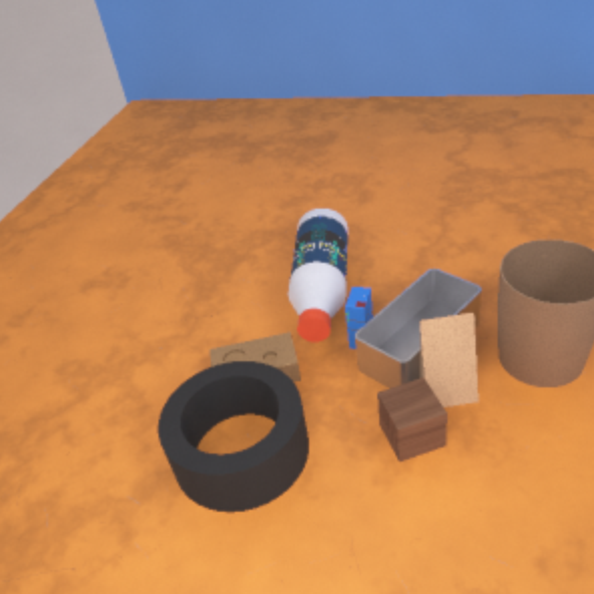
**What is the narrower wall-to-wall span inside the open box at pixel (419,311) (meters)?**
0.052 m

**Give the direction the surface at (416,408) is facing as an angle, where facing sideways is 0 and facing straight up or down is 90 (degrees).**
90°

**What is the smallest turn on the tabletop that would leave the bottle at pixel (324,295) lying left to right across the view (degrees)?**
85°

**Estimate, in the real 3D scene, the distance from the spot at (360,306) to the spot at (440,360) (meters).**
0.087 m

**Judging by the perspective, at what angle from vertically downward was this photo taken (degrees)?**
51°

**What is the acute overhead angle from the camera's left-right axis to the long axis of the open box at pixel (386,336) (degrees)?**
46°

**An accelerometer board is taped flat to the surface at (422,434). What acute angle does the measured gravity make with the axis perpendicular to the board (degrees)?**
89°

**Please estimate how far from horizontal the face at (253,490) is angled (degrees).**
90°

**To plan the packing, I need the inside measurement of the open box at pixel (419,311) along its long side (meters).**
0.115 m

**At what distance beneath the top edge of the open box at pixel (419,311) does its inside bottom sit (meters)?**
0.038 m

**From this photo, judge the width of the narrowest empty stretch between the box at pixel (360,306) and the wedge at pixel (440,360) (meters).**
0.064 m

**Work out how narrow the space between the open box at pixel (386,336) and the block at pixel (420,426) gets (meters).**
0.021 m

